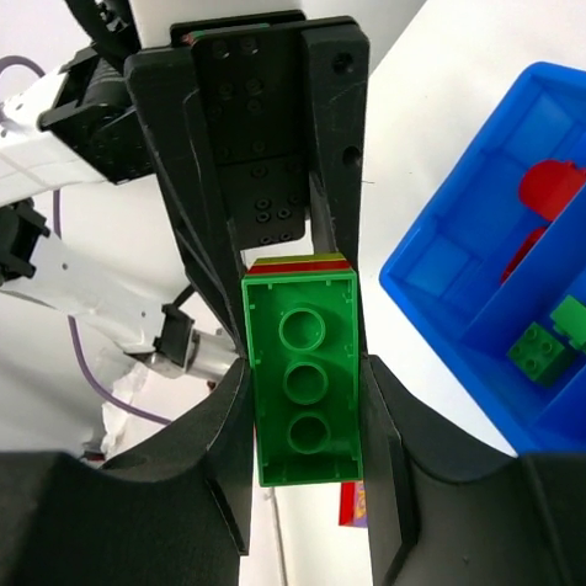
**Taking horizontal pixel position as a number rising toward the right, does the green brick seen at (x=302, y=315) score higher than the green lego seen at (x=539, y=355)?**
no

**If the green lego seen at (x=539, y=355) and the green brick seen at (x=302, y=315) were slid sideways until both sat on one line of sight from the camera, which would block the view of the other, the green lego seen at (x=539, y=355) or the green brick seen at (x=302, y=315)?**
the green brick

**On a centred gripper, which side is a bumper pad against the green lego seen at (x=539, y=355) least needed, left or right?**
left

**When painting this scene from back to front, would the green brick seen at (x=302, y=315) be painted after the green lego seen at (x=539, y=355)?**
yes

